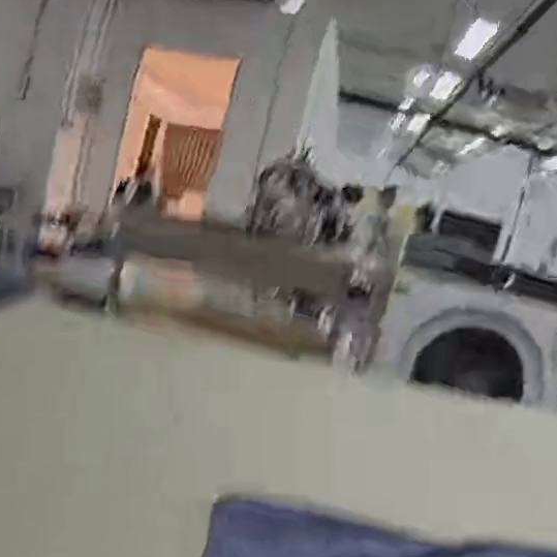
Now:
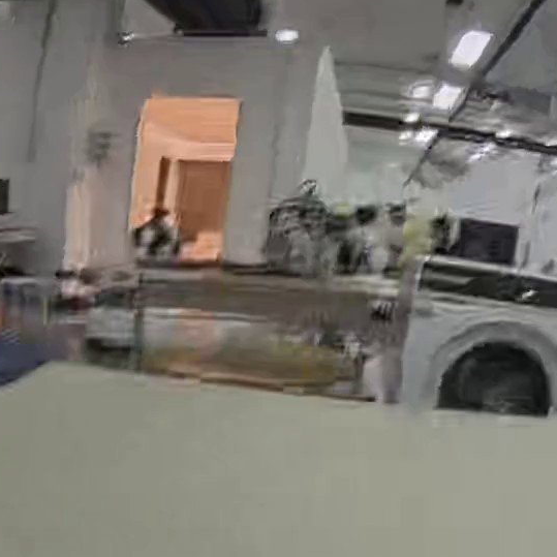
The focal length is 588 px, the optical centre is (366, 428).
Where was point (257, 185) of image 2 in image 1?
[247, 151]
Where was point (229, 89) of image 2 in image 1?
[229, 52]
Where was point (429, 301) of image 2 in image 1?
[410, 279]
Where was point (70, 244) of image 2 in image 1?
[53, 190]
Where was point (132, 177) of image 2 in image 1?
[122, 130]
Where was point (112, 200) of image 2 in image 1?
[99, 152]
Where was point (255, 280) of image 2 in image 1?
[239, 241]
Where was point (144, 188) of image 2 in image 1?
[131, 144]
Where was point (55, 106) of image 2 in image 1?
[52, 51]
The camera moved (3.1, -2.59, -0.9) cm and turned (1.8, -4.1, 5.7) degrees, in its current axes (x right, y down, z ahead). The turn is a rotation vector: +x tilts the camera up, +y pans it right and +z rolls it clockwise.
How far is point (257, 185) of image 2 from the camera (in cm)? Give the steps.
Same point in image 1: (247, 151)
Lens distortion: too large to triangulate
Estimated depth ≈ 609.7 cm
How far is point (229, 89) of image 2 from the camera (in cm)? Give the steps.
Same point in image 1: (229, 52)
Lens distortion: too large to triangulate
Estimated depth ≈ 573.6 cm
